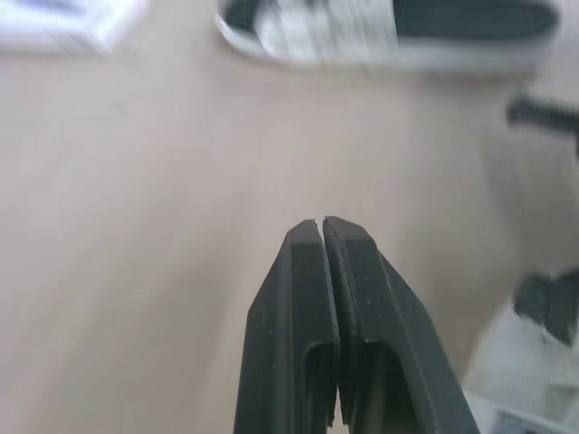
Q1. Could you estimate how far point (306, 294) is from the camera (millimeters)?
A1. 64 mm

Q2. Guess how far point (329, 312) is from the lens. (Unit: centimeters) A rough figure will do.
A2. 6 cm

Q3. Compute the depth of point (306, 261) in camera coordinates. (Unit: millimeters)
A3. 71 mm

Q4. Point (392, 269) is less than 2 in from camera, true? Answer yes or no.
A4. no

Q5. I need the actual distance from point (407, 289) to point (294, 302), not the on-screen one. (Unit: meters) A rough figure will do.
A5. 0.02 m

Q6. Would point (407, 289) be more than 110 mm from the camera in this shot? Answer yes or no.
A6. no

